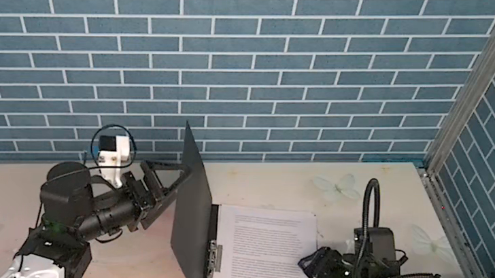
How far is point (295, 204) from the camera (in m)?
1.166
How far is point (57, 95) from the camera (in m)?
1.125
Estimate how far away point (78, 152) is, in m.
1.266
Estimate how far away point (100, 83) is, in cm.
110.1
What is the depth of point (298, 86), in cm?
110.7
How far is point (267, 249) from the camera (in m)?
1.077
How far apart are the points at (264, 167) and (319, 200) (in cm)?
17.4
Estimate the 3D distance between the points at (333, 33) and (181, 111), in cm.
36.5
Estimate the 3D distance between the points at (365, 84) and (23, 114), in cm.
78.4
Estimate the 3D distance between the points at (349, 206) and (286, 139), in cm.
22.1
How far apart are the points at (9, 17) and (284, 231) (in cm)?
72.2
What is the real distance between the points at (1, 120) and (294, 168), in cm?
71.9
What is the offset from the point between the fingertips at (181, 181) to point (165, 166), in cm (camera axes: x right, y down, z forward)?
-2.5, -1.8, -6.4
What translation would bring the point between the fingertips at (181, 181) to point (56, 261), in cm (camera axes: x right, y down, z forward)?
-16.1, 11.1, -16.1
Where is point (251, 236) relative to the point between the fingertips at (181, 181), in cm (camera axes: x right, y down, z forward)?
15.5, 10.6, 30.2
